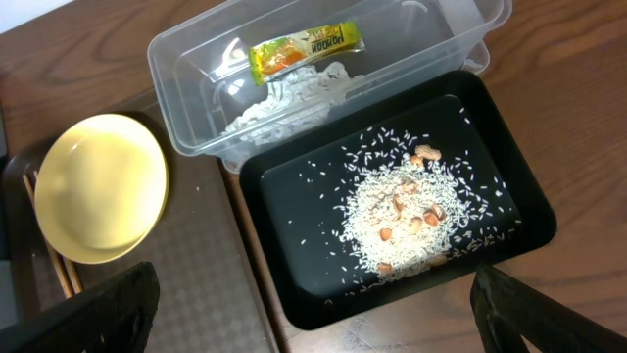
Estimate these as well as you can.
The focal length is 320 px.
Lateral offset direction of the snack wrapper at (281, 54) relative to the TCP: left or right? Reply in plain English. With respect to the fingers, the snack wrapper at (281, 54) is located on the left.
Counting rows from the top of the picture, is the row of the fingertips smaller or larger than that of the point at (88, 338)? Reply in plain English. The row number is smaller for the fingertips.
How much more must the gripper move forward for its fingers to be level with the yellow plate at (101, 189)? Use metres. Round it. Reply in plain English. The forward distance from the fingertips along the gripper's pointing direction to the yellow plate at (101, 189) is 0.29 m.
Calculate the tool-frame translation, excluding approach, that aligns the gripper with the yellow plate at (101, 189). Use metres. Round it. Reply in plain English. The alignment correction needed for the yellow plate at (101, 189) in the tool frame is 0.28 m left and 0.12 m down.
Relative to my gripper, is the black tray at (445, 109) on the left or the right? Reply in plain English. With respect to the fingers, the black tray at (445, 109) is located on the right.
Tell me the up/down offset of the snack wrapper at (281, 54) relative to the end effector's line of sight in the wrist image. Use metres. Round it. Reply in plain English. According to the wrist camera, the snack wrapper at (281, 54) sits relative to the claw's center line at 0.05 m up.
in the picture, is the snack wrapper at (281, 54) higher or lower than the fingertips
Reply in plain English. In the picture, the snack wrapper at (281, 54) appears higher than the fingertips.
